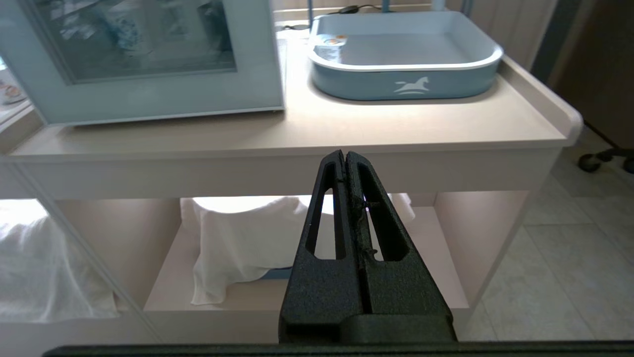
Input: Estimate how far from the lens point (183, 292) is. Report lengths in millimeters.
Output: I'd estimate 843 mm.
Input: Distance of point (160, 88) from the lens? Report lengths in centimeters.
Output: The camera is 48.3 cm from point (160, 88).
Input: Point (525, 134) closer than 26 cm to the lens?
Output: Nope.
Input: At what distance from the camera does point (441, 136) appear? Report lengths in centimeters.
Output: Roughly 46.4 cm.
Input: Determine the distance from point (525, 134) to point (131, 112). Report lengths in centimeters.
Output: 59.1 cm or so.
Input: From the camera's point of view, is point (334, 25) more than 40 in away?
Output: Nope.
